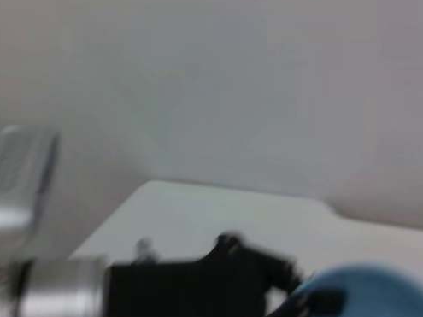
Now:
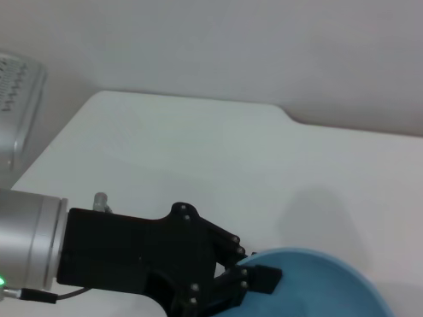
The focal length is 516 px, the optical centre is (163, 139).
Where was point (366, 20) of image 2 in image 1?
[398, 120]
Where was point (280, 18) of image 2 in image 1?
[316, 116]
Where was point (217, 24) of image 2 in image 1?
[256, 120]
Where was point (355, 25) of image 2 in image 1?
[388, 124]
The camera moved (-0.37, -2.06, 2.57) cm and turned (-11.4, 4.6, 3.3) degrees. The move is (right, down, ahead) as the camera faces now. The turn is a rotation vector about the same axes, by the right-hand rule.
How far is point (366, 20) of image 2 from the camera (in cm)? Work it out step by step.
In image 1: (398, 120)
Lens distortion: small
Without the rotation = (398, 120) rotated by (11.4, -4.6, -3.3) degrees = (351, 5)
Shift in x = 351 - 366 = -15 px
Pixels from centre = 351 - 163 = 188 px
Depth = (focal length · move right - pixels from centre · move ahead) / shift = (516 · (-0.37) - 188 · 2.57) / (-15) = (-190.92 - 483.16) / (-15) = -674.08 / (-15) = 44.9 cm
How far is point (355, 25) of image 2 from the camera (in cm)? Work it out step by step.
In image 1: (388, 124)
Lens distortion: small
Without the rotation = (388, 124) rotated by (11.4, -4.6, -3.3) degrees = (342, 9)
Shift in y = 9 - 25 = -16 px
Pixels from centre = 9 - 139 = -130 px
Depth = (focal length · move down - pixels from centre · move ahead) / shift = (516 · (-2.06) - (-130) · 2.57) / (-16) = (-1062.96 - (-334.1)) / (-16) = -728.86 / (-16) = 45.6 cm
